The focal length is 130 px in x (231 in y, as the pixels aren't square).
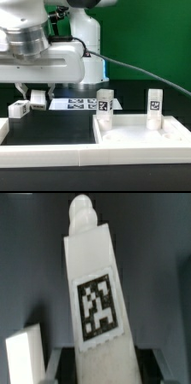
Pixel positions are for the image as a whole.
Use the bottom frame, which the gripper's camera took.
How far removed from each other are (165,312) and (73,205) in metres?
0.124

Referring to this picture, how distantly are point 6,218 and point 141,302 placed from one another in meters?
0.167

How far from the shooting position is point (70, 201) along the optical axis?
0.159 meters

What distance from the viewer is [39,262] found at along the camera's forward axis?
6.17 inches

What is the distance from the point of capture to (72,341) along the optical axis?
157mm

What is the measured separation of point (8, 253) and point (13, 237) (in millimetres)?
12

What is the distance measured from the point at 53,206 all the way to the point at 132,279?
10.5cm

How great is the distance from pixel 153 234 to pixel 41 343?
0.148 metres

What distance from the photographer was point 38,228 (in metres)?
0.158

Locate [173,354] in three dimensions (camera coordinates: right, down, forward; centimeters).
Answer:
(9.0, 4.5, 16.0)

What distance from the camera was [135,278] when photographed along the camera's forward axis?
0.159 metres

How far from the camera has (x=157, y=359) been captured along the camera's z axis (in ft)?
0.252

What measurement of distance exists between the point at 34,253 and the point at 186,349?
0.621ft

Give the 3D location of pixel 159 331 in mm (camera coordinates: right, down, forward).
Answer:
(73, 30, 159)

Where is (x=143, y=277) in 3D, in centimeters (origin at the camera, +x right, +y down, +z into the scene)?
(5.5, -0.6, 15.9)

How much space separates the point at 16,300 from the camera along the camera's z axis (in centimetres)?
15.6

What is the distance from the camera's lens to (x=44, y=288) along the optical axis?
157mm

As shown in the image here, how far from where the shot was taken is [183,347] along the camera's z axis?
0.525 feet
